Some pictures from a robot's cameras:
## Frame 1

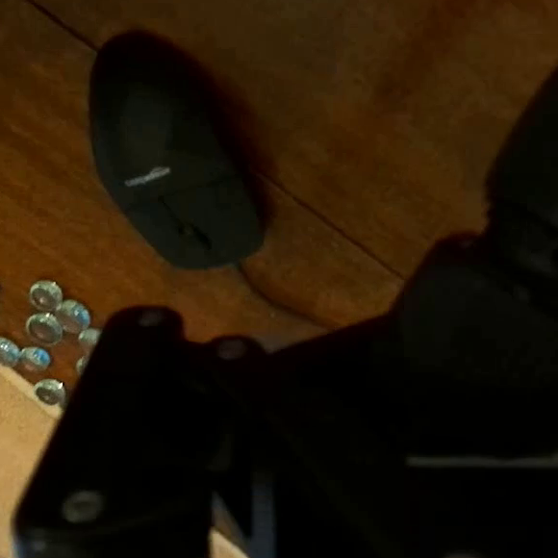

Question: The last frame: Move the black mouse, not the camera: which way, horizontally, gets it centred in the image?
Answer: Right.

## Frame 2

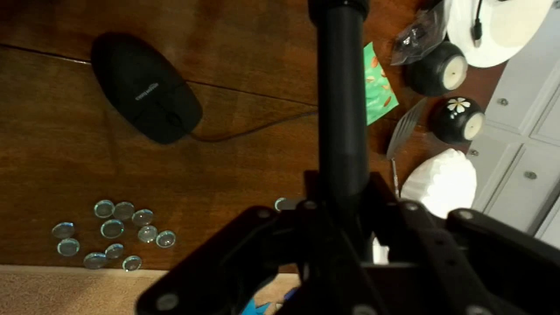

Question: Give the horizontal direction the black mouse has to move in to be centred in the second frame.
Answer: Right.

